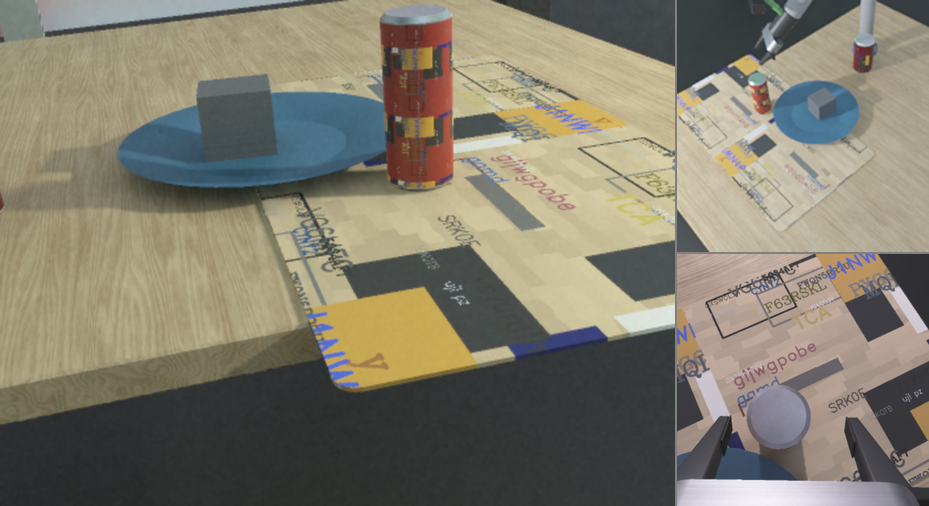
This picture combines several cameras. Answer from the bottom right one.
Question: Would the hand remain short of the can at (778,417) following a 2.6 centimeters forward move along its axis? Yes or no?
Answer: yes

Question: For alignment with the can at (778,417), what lateral step should the arm take in centimeters? Use a full sentence.
Answer: For the fingers to line up with the can at (778,417), the hand should shift 0.8 centimeters left.

